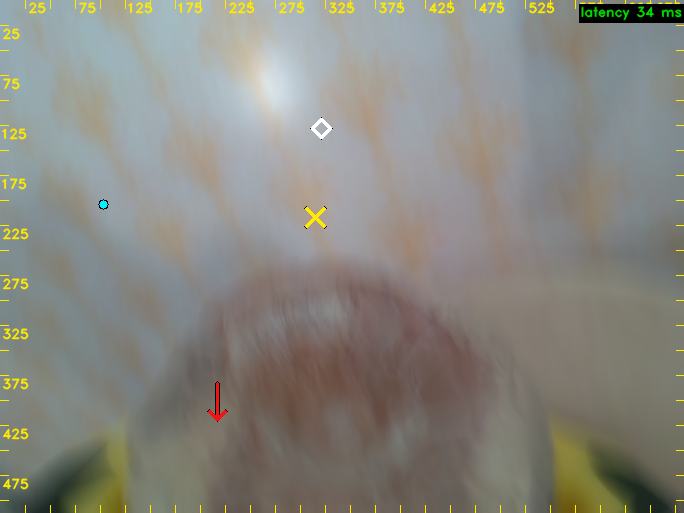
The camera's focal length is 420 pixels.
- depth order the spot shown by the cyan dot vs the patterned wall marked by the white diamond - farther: spot shown by the cyan dot
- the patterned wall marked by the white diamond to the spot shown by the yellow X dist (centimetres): 7.6
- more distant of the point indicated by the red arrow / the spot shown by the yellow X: spot shown by the yellow X
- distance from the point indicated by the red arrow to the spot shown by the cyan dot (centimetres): 38.1
